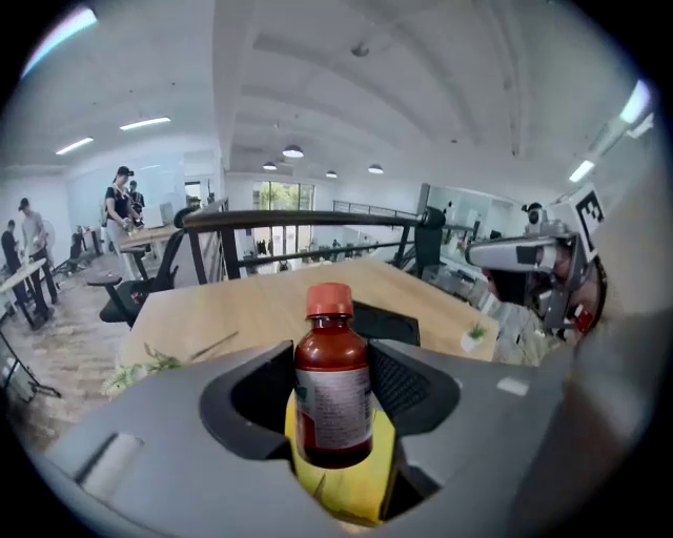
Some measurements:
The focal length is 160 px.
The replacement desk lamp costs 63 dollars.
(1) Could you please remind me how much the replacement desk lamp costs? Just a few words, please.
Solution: 63 dollars
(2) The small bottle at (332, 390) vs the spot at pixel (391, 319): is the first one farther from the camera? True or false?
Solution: false
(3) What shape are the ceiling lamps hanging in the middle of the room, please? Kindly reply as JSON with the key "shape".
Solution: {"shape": "round"}
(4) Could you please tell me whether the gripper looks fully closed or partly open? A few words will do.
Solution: Partly open
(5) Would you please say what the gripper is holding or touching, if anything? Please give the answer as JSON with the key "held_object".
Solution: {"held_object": "reddish-brown bottle with a red cap and a white label"}
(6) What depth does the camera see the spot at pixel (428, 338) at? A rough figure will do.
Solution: around 419 millimeters
